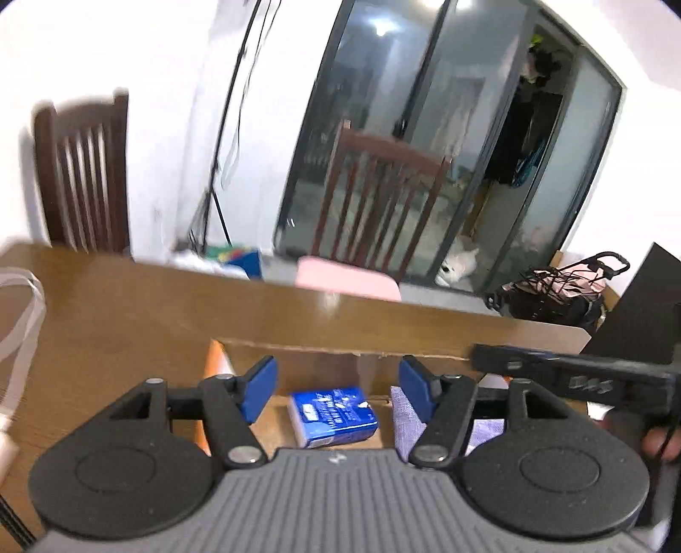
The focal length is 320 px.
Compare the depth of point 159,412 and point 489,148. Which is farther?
point 489,148

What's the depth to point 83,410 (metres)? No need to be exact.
~0.2 m

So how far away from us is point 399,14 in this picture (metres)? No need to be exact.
~1.3 m

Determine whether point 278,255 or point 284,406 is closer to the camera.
point 284,406

